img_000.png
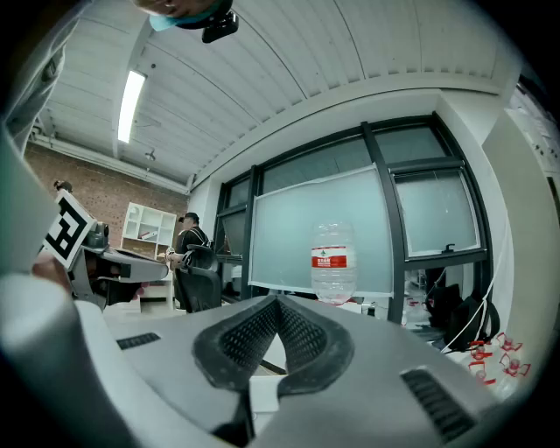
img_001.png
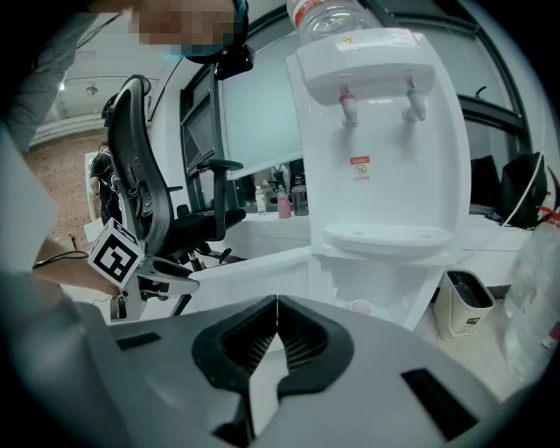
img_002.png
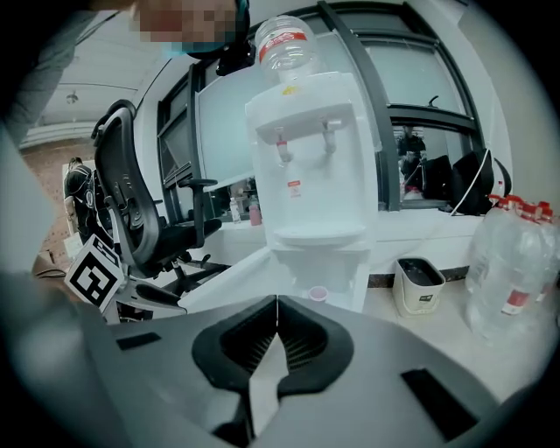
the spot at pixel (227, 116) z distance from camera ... 0.97 m
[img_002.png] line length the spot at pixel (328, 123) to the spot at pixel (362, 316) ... 0.32 m
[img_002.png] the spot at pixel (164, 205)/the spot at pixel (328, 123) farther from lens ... The spot at pixel (164, 205)
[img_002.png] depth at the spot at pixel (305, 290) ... 0.49 m
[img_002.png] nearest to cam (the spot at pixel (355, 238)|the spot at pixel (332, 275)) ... The spot at pixel (355, 238)
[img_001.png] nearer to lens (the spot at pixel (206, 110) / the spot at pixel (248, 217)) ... The spot at pixel (248, 217)
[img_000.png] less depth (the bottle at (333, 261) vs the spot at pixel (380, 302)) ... The bottle at (333, 261)
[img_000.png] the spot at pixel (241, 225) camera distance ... 2.04 m
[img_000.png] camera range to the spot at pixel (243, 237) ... 1.94 m
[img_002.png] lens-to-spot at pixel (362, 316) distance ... 0.07 m
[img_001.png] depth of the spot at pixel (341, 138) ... 0.19 m
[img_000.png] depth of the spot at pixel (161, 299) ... 2.38 m
